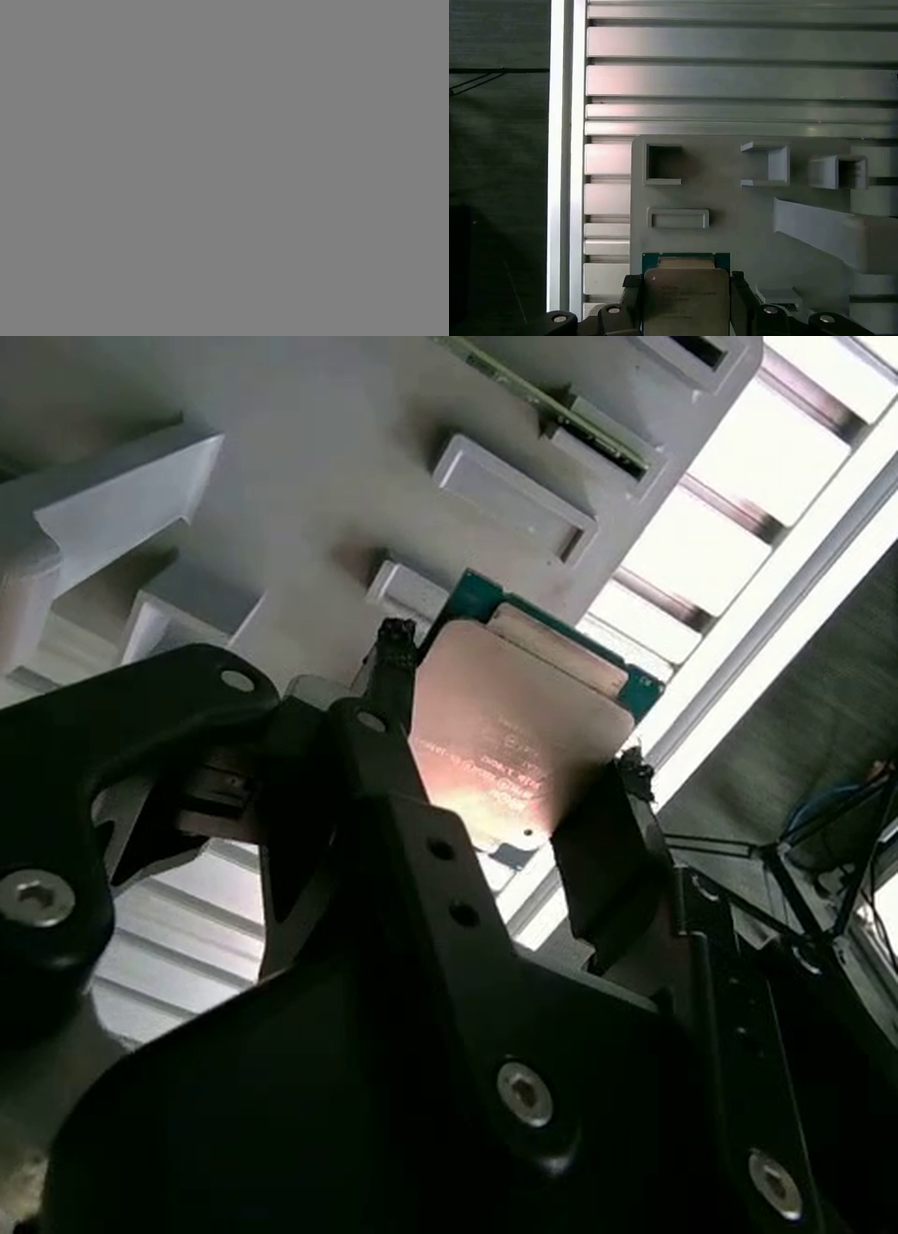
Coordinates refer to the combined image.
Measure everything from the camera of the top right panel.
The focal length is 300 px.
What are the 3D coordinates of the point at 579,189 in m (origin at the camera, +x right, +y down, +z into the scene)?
(-0.094, 0.022, 0.299)

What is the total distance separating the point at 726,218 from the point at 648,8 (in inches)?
8.89

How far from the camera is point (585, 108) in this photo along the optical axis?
0.303 meters

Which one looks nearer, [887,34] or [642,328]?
[642,328]

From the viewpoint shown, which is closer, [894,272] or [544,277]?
[894,272]

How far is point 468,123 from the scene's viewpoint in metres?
1.139

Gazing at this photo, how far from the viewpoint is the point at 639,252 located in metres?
0.291

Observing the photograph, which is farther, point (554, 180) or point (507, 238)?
point (507, 238)

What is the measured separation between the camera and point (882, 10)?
311 millimetres

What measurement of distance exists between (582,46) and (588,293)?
9.81 inches

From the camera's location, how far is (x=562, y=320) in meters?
0.102

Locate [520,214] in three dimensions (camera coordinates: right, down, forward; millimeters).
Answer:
(-583, 176, 1125)

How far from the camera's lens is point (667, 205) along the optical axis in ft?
0.964

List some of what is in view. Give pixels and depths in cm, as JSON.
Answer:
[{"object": "grey fixture plate", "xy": [730, 202], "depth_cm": 29.6}, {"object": "slatted counter", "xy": [745, 59], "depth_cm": 30.7}, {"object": "cpu", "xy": [684, 309], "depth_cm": 14.8}]

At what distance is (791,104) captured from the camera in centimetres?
30.7

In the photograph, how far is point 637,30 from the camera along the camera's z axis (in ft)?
0.997

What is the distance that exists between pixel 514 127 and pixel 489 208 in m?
0.321

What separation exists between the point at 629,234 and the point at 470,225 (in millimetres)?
1108
